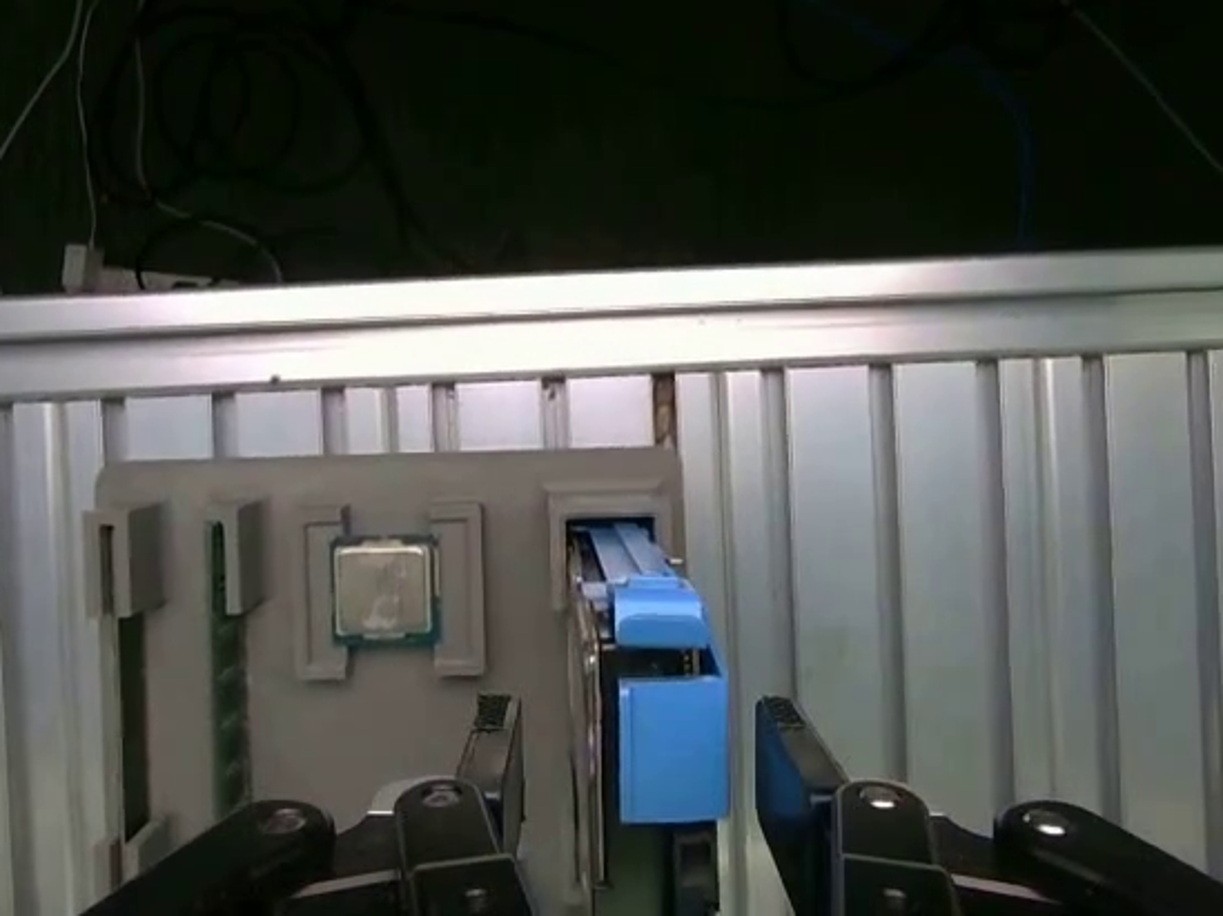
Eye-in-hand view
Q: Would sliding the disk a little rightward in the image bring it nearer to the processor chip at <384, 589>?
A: no
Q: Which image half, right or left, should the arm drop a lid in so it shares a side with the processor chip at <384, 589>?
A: left
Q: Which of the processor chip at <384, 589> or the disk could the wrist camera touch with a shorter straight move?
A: the disk
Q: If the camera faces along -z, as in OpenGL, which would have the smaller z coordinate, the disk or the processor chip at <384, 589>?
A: the processor chip
